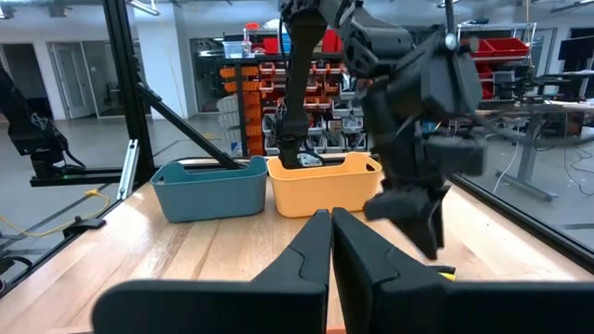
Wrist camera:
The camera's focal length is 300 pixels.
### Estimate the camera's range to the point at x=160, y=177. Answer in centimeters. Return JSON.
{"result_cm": 57.6}

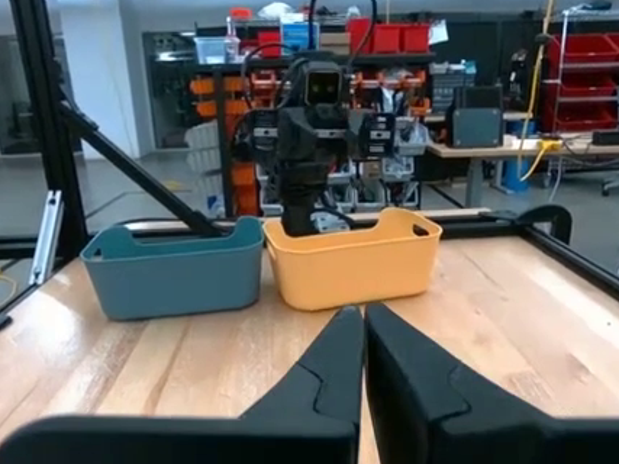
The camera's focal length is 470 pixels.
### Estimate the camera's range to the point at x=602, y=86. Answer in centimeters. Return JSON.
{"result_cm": 353.6}

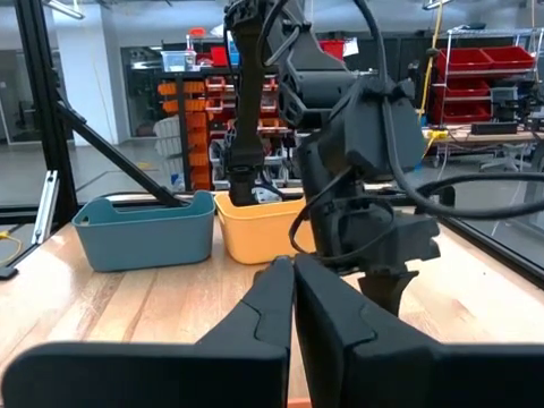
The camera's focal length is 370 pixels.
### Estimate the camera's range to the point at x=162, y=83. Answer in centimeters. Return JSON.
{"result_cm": 269.1}

